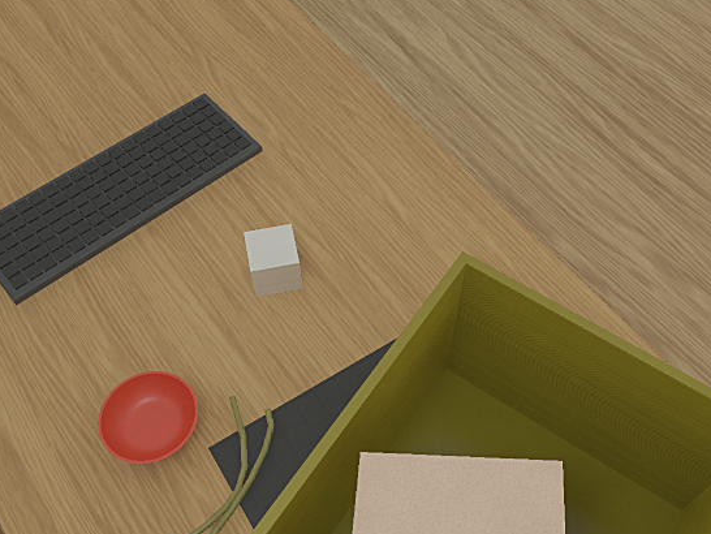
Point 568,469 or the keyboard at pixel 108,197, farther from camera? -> the keyboard at pixel 108,197
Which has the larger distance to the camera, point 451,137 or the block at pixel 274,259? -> point 451,137
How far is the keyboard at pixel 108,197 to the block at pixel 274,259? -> about 25.4cm
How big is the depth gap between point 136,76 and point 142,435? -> about 29.6cm
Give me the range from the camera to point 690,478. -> about 75.1cm
